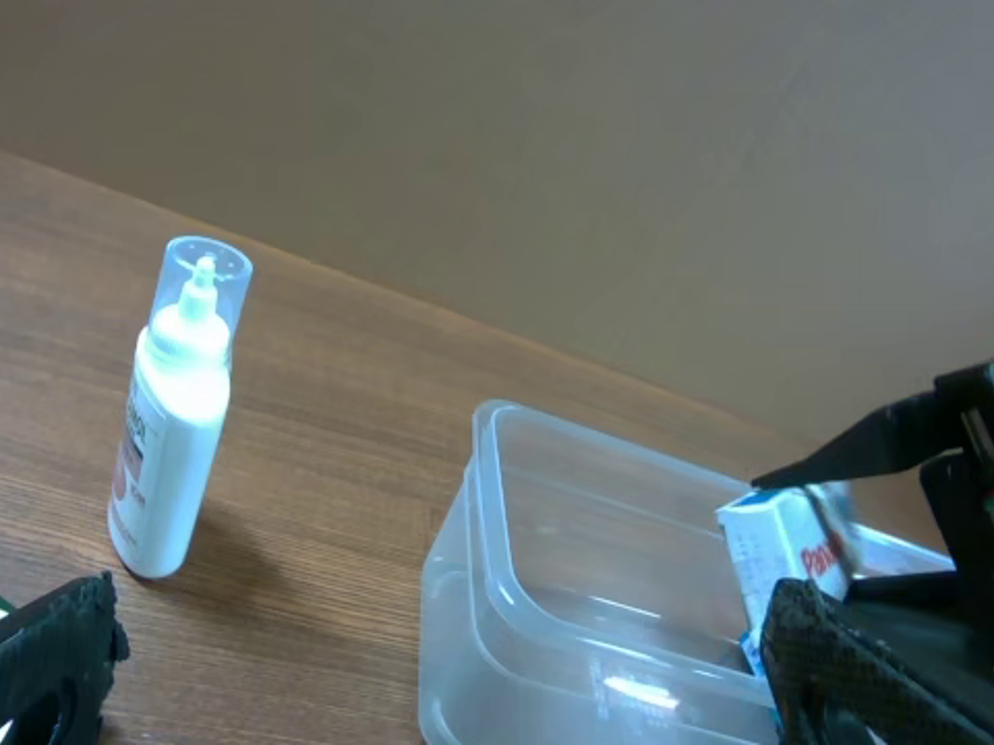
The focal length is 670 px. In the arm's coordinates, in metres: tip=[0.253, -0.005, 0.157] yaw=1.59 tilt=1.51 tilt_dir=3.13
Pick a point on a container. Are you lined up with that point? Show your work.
Container: at (589, 514)
Spot straight below the gripper: below the picture
Error right in the picture ~ 0.131 m
Error up in the picture ~ 0.200 m
Picture right, in the arm's axes = (cos(yaw), sin(yaw)) = (cos(1.59), sin(1.59)) = (-0.019, 1.000)
Picture up, in the arm's axes = (-sin(yaw), cos(yaw)) = (-1.000, -0.019)
Move = error right * picture right + error up * picture up = 0.131 * (-0.019, 1.000) + 0.200 * (-1.000, -0.019) = (-0.202, 0.127) m
Target = tip + move = (0.253, -0.005) + (-0.202, 0.127) = (0.051, 0.122) m
Length of the move = sqrt((-0.202)**2 + 0.127**2) = 0.239 m
Lined up (within 0.02 m)? 0.239 >= 0.02, so no
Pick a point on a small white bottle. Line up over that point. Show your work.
Small white bottle: at (183, 348)
Spot straight below the gripper: below the picture
Error right in the picture ~ -0.071 m
Error up in the picture ~ 0.143 m
Picture right, in the arm's axes = (cos(yaw), sin(yaw)) = (cos(1.59), sin(1.59)) = (-0.019, 1.000)
Picture up, in the arm's axes = (-sin(yaw), cos(yaw)) = (-1.000, -0.019)
Move = error right * picture right + error up * picture up = -0.071 * (-0.019, 1.000) + 0.143 * (-1.000, -0.019) = (-0.142, -0.074) m
Target = tip + move = (0.253, -0.005) + (-0.142, -0.074) = (0.111, -0.079) m
Length of the move = sqrt((-0.142)**2 + (-0.074)**2) = 0.160 m
Lined up before moving (within 0.02 m)? 0.160 >= 0.02, so no
